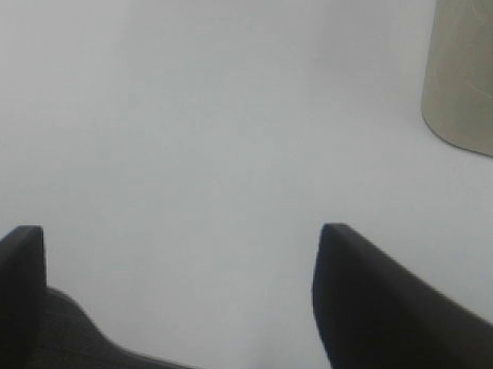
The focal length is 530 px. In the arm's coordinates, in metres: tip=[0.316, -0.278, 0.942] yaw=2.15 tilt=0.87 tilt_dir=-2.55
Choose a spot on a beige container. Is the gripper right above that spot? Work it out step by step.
Beige container: pixel (475, 17)
Spot straight below the gripper: (174, 357)
Gap right in the picture: about 0.165 m
Gap up in the picture: about 0.162 m
Picture right, in the arm's axes = (cos(yaw), sin(yaw)) = (cos(2.15), sin(2.15)) = (-0.547, 0.837)
Picture up, in the arm's axes = (-sin(yaw), cos(yaw)) = (-0.837, -0.547)
Move = gap right * picture right + gap up * picture up = 0.165 * (-0.547, 0.837) + 0.162 * (-0.837, -0.547) = (-0.226, 0.049) m
New position = tip + move = (0.316, -0.278) + (-0.226, 0.049) = (0.090, -0.229) m
Length of the move = sqrt((-0.226)^2 + 0.049^2) = 0.231 m
Lined up (within 0.02 m)? 0.231 >= 0.02, so no
